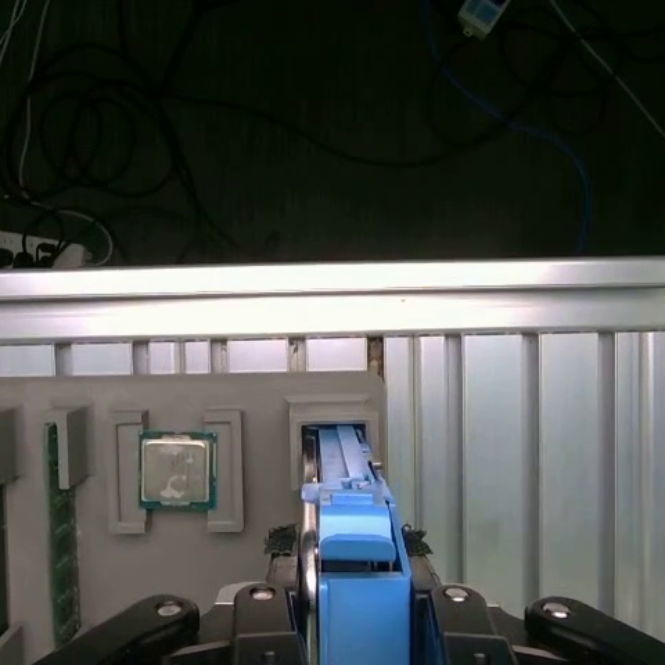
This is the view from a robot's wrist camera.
Were this image turned on its side clockwise, would the square silver processor chip at (179, 473) be shown above or below the blue-framed grey metal disk? Format: JSON Answer: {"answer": "above"}
Going left to right through the image, is the square silver processor chip at (179, 473) the first of the blue-framed grey metal disk and the square silver processor chip at (179, 473) you would count? Format: JSON Answer: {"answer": "yes"}
A time-of-flight sensor at the camera times light round trips. Which gives the longer round trip: the square silver processor chip at (179, 473) or the blue-framed grey metal disk? Format: JSON Answer: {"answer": "the square silver processor chip"}
With one ping from a sonar on the camera, would it pick up the echo off the square silver processor chip at (179, 473) before the one off the blue-framed grey metal disk? Format: JSON Answer: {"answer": "no"}
